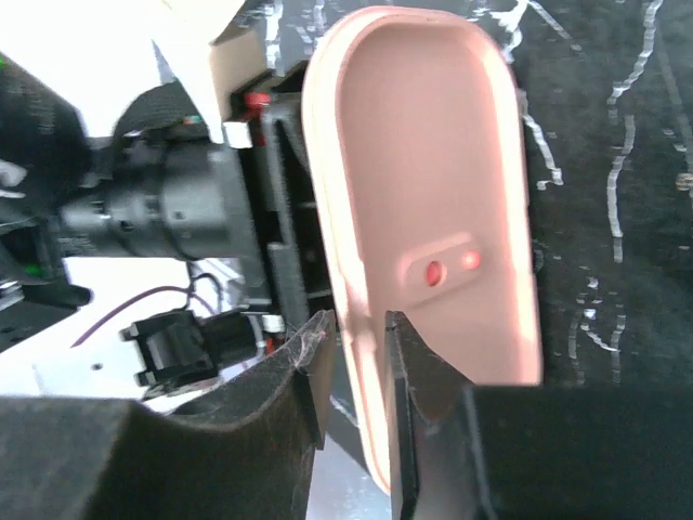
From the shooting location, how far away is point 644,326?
17.1 centimetres

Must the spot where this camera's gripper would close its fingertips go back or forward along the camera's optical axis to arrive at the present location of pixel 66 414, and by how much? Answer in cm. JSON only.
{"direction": "back", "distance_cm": 11.5}

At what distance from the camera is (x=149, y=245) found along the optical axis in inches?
8.28

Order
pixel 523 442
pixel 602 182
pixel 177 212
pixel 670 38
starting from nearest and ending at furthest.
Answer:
1. pixel 523 442
2. pixel 670 38
3. pixel 602 182
4. pixel 177 212

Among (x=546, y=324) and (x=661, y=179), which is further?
(x=546, y=324)

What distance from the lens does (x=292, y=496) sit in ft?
0.301

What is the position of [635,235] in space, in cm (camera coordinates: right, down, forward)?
(10.7, -0.9, 16.6)

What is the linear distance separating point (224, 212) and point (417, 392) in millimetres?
137

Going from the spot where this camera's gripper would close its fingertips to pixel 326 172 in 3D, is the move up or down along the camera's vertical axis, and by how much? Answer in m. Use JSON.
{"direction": "up", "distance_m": 0.046}

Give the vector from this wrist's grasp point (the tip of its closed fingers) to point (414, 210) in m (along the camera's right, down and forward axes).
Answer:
(0.021, -0.037, 0.018)

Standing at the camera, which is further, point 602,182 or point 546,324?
point 546,324

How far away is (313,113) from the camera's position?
14.3cm

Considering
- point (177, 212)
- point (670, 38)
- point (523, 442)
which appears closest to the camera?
point (523, 442)

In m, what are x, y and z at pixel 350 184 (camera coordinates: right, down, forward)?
(0.001, -0.024, 0.148)

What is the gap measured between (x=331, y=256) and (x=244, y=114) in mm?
64

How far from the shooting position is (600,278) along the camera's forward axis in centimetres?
18.3

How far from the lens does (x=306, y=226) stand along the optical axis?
182 mm

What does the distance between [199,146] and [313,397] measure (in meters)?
0.132

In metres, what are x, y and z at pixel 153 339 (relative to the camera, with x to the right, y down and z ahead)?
(-0.190, 0.079, 0.475)

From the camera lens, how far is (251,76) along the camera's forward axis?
18.2cm

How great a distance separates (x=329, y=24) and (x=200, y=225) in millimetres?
174

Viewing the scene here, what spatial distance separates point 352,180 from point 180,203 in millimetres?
83

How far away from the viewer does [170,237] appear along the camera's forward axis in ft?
0.674

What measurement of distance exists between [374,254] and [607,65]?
107 millimetres

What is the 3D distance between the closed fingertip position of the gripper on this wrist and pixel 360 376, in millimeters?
25

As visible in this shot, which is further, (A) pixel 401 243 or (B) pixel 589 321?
(B) pixel 589 321

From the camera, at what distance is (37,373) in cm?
43.3
